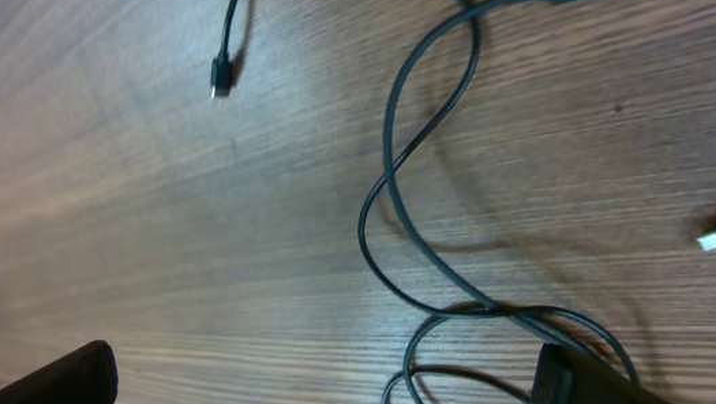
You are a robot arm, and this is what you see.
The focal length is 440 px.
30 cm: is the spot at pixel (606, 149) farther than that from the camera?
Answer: No.
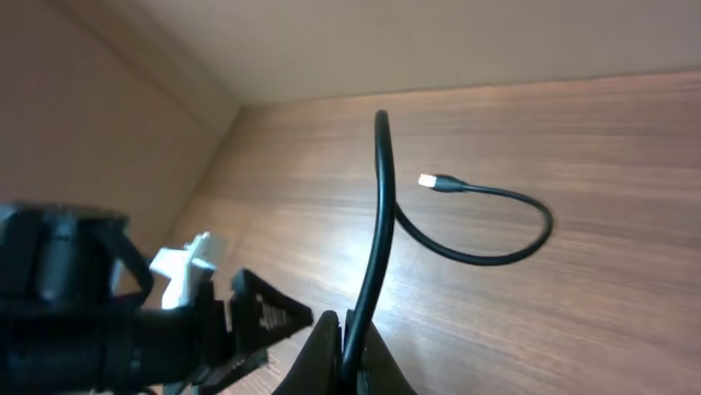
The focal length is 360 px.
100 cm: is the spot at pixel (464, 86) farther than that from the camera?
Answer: No.
